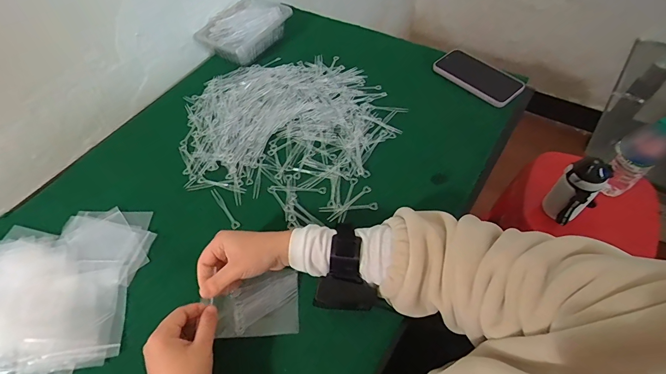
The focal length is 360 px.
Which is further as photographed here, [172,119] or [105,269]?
[172,119]

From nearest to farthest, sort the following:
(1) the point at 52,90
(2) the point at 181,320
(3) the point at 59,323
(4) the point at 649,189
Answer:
(2) the point at 181,320, (3) the point at 59,323, (1) the point at 52,90, (4) the point at 649,189

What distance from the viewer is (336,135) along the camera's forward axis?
1.992 feet

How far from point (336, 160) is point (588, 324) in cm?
40.6

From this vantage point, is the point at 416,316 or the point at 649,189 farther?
the point at 649,189

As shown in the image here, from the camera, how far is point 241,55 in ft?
2.33

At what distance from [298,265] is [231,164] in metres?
0.24

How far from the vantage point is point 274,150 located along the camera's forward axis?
606mm

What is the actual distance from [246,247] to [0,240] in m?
0.41

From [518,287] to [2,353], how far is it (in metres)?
0.57

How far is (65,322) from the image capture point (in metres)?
0.45

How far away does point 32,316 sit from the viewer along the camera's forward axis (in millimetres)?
453

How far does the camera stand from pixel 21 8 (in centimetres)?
53.7

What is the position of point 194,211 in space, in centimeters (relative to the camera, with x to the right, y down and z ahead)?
(-21.1, 3.8, 54.6)

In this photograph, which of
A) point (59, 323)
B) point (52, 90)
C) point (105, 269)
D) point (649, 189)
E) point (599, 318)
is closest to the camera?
point (599, 318)

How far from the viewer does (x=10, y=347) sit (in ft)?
1.40

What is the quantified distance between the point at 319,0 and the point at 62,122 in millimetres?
752

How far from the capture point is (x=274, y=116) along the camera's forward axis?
2.081 ft

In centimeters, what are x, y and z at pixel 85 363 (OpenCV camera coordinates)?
(-29.5, 21.0, 42.5)

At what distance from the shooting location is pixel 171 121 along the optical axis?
2.190 ft

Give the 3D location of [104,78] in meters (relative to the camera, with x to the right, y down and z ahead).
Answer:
(-0.405, -0.193, 0.634)

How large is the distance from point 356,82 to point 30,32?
0.53 m

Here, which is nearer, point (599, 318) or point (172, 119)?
point (599, 318)
